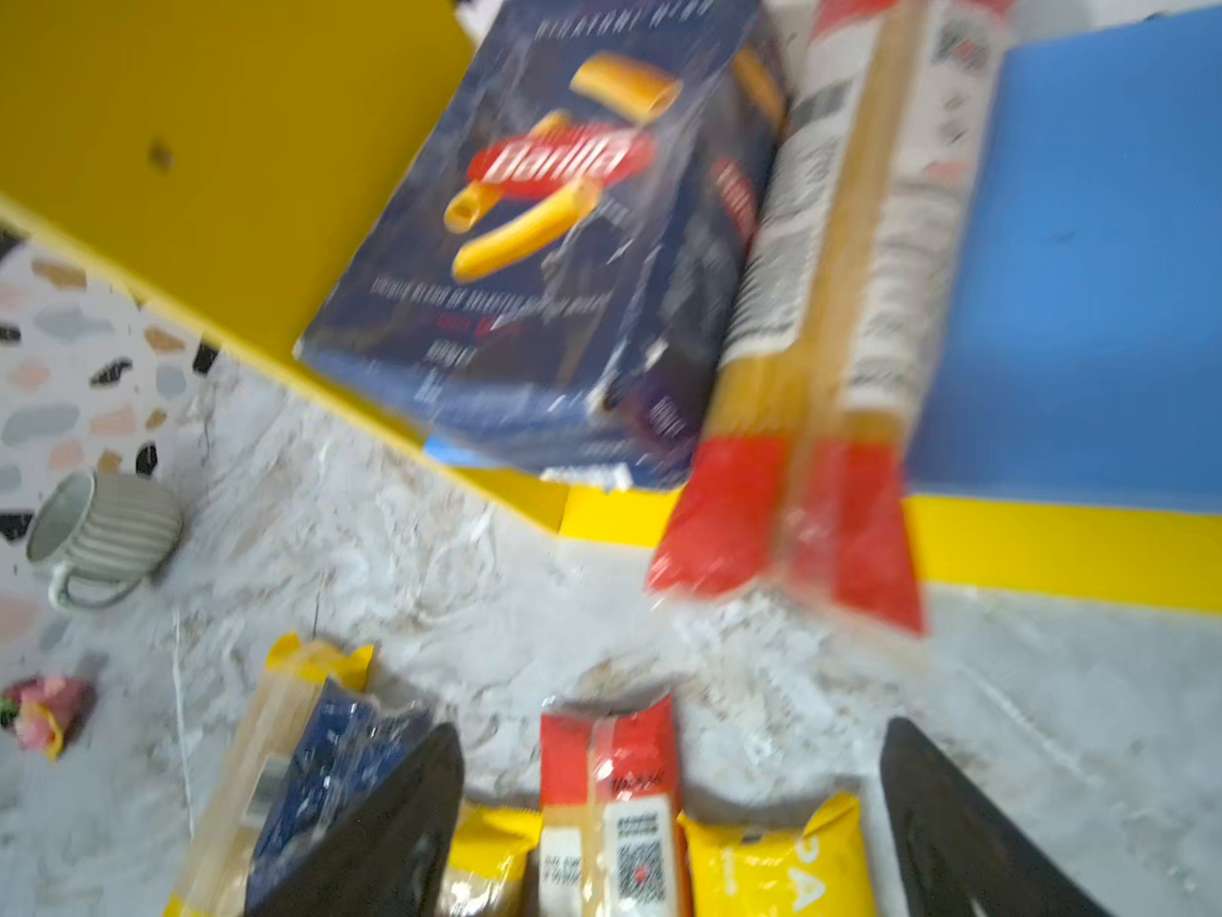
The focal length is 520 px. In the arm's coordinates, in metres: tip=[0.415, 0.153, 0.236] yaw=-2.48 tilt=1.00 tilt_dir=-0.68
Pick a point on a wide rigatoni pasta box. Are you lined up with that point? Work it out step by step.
Wide rigatoni pasta box: at (528, 307)
Spot straight below the gripper: (800, 748)
Offset right in the picture: about -0.049 m
Offset up in the picture: about 0.119 m
Picture right, in the arm's axes = (cos(yaw), sin(yaw)) = (cos(-2.48), sin(-2.48)) = (-0.789, -0.614)
Picture up, in the arm's axes = (-sin(yaw), cos(yaw)) = (0.614, -0.789)
Move = offset right * picture right + offset up * picture up = -0.049 * (-0.789, -0.614) + 0.119 * (0.614, -0.789) = (0.112, -0.064) m
New position = tip + move = (0.415, 0.153) + (0.112, -0.064) = (0.527, 0.089) m
Length of the move = sqrt(0.112^2 + (-0.064)^2) = 0.129 m
Lined up (within 0.02 m)? 0.129 >= 0.02, so no
